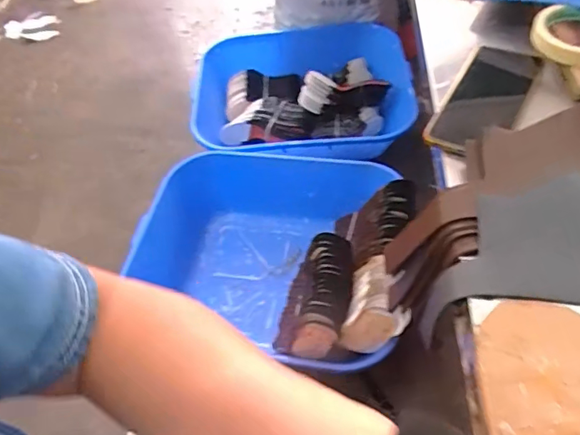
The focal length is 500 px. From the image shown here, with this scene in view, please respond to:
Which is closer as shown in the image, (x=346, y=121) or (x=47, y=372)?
(x=47, y=372)

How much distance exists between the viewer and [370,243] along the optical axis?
999 millimetres

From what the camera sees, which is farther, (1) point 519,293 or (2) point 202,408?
(1) point 519,293

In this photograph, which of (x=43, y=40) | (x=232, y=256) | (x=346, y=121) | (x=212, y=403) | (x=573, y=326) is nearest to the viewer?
(x=212, y=403)

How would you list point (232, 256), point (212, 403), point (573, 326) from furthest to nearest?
point (232, 256) > point (573, 326) > point (212, 403)

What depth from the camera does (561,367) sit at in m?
0.327

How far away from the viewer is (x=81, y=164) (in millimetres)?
1599

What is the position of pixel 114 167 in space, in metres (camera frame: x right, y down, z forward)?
(-0.545, -0.157, 1.591)

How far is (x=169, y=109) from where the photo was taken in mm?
1712

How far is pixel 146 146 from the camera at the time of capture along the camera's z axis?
156.8cm

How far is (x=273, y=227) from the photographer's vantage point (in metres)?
1.310

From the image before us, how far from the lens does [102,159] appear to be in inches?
62.41

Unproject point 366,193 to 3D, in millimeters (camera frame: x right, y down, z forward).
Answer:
(187, -59, 1190)

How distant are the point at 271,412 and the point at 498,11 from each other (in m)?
0.545

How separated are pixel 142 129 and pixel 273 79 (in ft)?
1.457

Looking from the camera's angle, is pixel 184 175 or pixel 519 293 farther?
pixel 184 175

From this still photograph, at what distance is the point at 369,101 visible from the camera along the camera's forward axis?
56.45 inches

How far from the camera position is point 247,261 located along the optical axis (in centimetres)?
126.3

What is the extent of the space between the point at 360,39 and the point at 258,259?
803 millimetres

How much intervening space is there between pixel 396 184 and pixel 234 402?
34.63 inches

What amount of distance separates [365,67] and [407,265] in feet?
4.203

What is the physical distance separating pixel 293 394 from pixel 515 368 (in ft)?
0.596

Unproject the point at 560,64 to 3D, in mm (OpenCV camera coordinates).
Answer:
(280, -158, 499)
